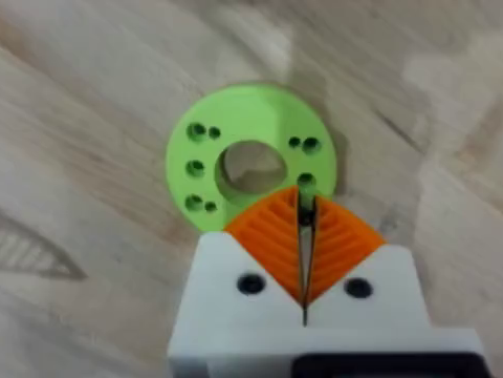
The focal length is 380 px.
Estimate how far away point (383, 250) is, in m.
0.158
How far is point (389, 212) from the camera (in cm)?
23.0
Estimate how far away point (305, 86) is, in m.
0.206
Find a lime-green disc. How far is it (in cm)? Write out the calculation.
Location: (252, 111)
Edge pixels: (166, 176), (325, 127)
Apparent size = √((325 − 166)² + (176 − 127)²) = 166 px
Physical size ≈ 9.0 cm
Depth = focal length × physical size / apparent size = 380 × 9.0 / 166 = 20.6 cm
